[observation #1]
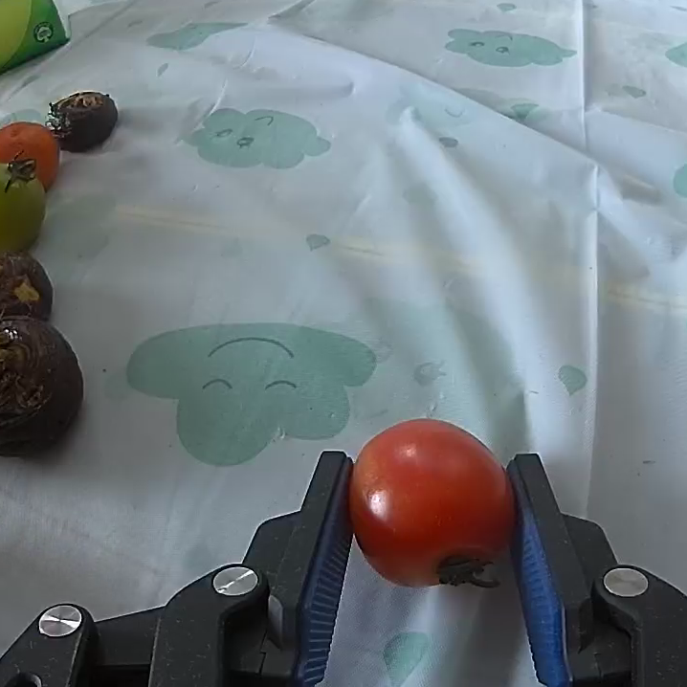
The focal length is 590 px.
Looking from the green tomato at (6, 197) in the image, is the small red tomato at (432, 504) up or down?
down
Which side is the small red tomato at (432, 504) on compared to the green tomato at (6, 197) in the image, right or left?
right
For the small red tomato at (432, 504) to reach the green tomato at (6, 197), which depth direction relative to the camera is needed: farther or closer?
farther
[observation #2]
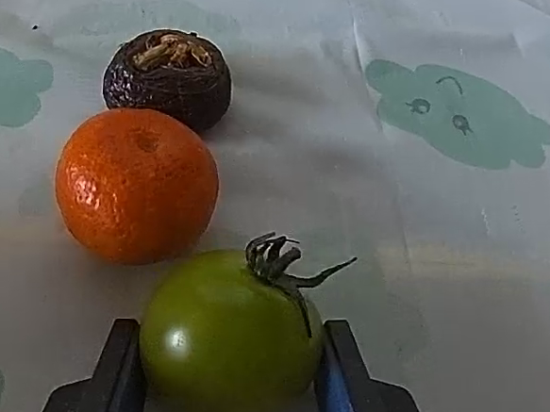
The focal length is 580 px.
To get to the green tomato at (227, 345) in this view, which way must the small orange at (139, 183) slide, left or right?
right
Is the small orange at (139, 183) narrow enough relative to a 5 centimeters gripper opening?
yes
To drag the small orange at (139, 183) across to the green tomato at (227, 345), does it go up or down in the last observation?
down
